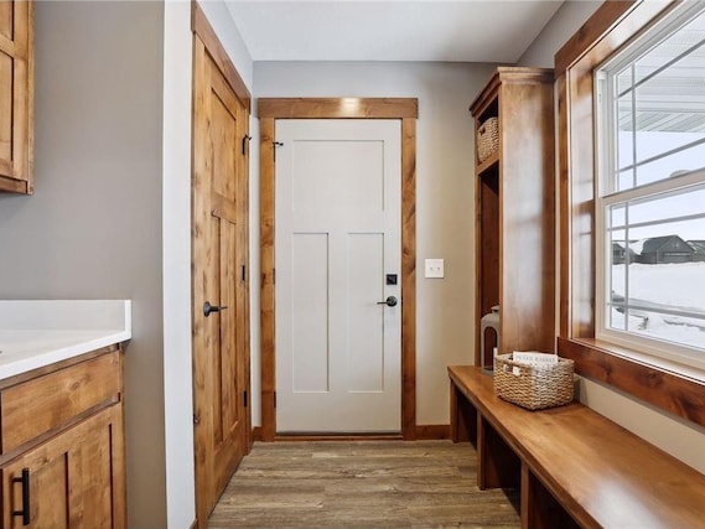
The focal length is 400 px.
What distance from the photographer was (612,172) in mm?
1787

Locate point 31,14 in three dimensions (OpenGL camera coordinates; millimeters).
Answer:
(-1081, 844, -1345)

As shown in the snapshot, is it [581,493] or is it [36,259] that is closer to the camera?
[581,493]

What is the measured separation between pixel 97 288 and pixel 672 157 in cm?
209

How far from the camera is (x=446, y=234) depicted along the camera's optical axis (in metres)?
2.63

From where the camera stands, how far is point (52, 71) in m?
1.36

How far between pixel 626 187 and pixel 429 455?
178 cm

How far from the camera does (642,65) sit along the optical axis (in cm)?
161

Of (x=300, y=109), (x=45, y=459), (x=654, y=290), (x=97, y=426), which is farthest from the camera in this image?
(x=300, y=109)

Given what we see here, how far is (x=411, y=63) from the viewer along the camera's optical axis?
8.56 ft

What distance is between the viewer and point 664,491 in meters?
1.10

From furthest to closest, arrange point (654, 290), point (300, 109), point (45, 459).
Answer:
1. point (300, 109)
2. point (654, 290)
3. point (45, 459)

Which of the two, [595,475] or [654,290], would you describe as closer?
[595,475]

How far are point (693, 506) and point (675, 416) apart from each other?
328 mm

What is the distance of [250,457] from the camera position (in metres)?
2.37

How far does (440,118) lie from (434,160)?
282 millimetres

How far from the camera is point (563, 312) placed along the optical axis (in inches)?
76.8

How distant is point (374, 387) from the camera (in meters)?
2.63

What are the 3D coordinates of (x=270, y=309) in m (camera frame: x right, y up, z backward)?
(-0.53, -0.29, -2.59)

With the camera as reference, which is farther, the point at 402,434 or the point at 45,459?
the point at 402,434

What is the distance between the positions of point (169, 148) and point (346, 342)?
1645 millimetres

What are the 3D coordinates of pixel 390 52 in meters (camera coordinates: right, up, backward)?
(0.24, 1.32, -2.48)

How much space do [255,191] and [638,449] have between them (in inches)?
90.6
